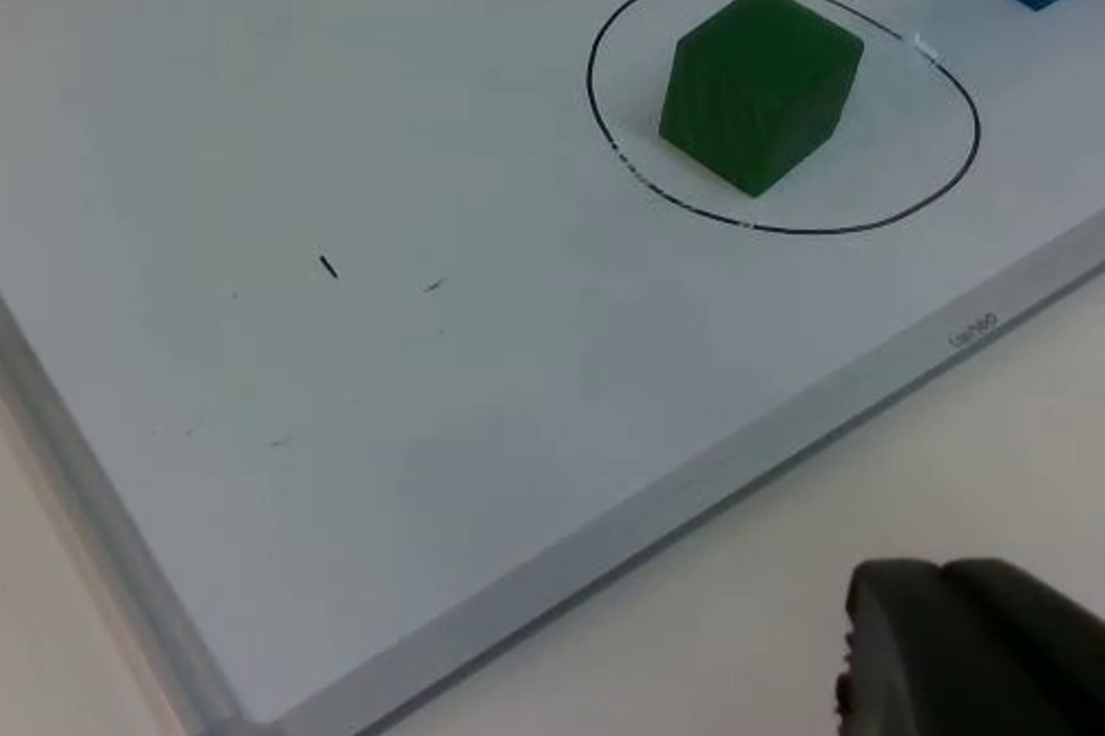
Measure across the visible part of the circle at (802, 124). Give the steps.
True span ≈ 15.6 cm
Edge pixels: (599, 29), (947, 192)
Span in the image = √((947 - 599)² + (192 - 29)²) = 384 px
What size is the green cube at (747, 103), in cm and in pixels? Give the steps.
True span ≈ 6.7 cm
Edge pixels: (709, 168), (803, 8)
Span in the image = √((803 - 709)² + (168 - 8)²) = 186 px
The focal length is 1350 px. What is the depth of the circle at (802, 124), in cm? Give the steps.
Distance from the camera = focal length · true span / span in the image = 1350 · 15.6 / 384 = 54.8 cm
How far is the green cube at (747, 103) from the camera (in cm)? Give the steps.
Distance from the camera = focal length · true span / span in the image = 1350 · 6.7 / 186 = 48.6 cm
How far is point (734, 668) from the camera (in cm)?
39.8
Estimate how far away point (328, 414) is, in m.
0.455
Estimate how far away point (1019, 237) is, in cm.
50.1
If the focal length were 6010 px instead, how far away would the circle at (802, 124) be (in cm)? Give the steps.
Distance from the camera = focal length · true span / span in the image = 6010 · 15.6 / 384 = 244.2 cm
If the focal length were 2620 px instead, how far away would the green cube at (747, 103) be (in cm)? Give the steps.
Distance from the camera = focal length · true span / span in the image = 2620 · 6.7 / 186 = 94.4 cm
